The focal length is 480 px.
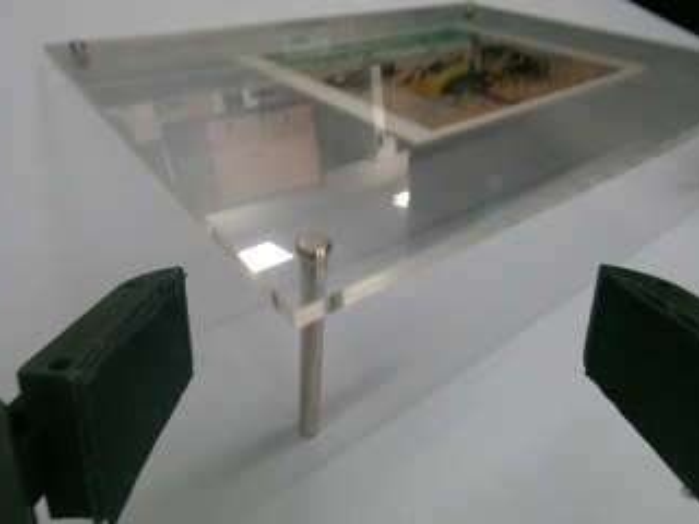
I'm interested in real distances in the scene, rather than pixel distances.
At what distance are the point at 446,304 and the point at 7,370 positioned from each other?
151mm

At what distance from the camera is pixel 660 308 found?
77 mm

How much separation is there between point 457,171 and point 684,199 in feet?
0.682

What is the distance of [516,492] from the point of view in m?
0.146

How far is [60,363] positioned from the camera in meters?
0.062

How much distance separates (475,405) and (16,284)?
0.531 ft

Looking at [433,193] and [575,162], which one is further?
[575,162]

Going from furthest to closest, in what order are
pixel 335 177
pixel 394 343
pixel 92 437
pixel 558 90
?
1. pixel 558 90
2. pixel 394 343
3. pixel 335 177
4. pixel 92 437

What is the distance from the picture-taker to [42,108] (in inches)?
8.62

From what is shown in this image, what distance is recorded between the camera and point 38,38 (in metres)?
0.257

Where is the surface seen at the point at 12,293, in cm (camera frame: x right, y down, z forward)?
(-11.3, 1.1, 15.5)

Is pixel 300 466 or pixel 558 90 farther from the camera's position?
pixel 558 90

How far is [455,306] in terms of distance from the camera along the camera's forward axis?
0.191 meters

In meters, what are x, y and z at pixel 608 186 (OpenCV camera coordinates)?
(0.147, -0.043, 0.273)

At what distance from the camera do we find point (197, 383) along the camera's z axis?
148 millimetres

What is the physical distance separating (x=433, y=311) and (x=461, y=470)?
0.060 m

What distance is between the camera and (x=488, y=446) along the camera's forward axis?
0.505 feet

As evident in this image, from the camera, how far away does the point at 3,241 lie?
16.7 cm

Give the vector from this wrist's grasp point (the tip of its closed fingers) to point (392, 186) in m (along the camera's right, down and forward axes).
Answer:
(0.006, -0.030, 0.028)

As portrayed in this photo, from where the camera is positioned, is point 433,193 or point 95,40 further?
point 95,40

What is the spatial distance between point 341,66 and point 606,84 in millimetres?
129

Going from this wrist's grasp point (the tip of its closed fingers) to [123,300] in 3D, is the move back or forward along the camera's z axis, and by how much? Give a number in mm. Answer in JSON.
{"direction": "back", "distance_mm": 37}

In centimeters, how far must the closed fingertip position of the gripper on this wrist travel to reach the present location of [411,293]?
7.9

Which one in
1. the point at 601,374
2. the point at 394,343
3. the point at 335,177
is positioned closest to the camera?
the point at 601,374

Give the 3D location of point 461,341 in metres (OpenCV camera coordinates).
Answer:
(0.042, 0.030, 0.180)

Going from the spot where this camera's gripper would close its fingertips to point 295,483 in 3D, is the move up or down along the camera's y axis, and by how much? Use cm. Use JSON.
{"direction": "down", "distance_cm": 5.6}

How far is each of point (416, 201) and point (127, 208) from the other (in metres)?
0.122
